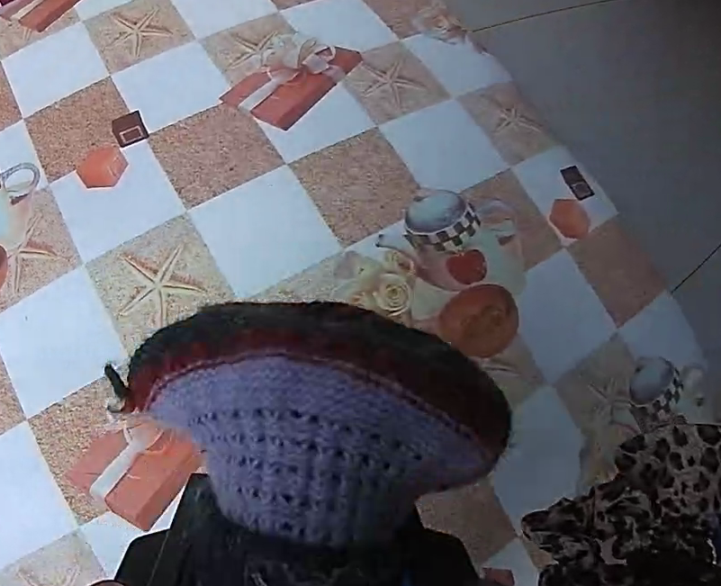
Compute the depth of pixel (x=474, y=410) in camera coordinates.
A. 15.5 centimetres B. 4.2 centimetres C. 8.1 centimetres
C. 8.1 centimetres
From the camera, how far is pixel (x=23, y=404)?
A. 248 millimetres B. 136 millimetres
A. 248 millimetres
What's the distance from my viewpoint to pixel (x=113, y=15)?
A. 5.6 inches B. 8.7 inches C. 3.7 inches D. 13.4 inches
D. 13.4 inches
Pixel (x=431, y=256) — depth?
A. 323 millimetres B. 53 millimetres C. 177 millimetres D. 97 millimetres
A. 323 millimetres
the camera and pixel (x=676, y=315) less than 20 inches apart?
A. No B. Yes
B. Yes
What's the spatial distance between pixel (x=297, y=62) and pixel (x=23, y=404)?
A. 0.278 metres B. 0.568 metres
A. 0.278 metres
